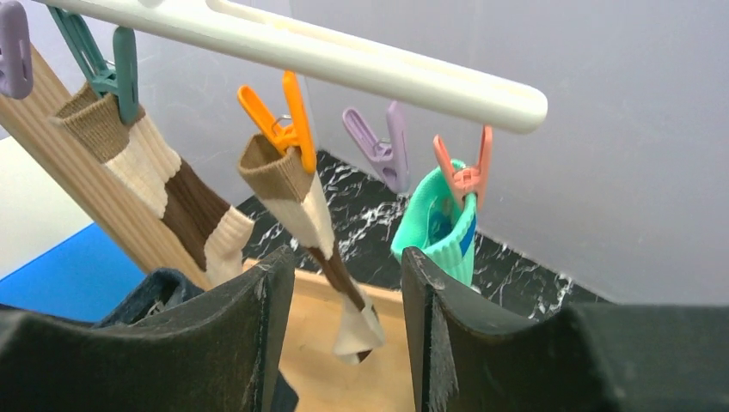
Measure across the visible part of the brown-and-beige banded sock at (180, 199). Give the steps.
Real size ≈ 18.1 cm
Edges: (76, 94), (241, 260)
Size in pixels = sqrt((241 - 76)^2 + (260 - 94)^2) = 234 px
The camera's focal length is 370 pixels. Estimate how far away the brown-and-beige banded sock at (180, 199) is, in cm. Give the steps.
Depth = focal length * real size / size in pixels = 370 * 18.1 / 234 = 28.6 cm
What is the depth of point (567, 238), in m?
0.56
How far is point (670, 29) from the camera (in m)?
0.36
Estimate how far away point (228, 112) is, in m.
0.71
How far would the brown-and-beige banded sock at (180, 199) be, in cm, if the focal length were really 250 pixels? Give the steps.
Depth = focal length * real size / size in pixels = 250 * 18.1 / 234 = 19.3 cm
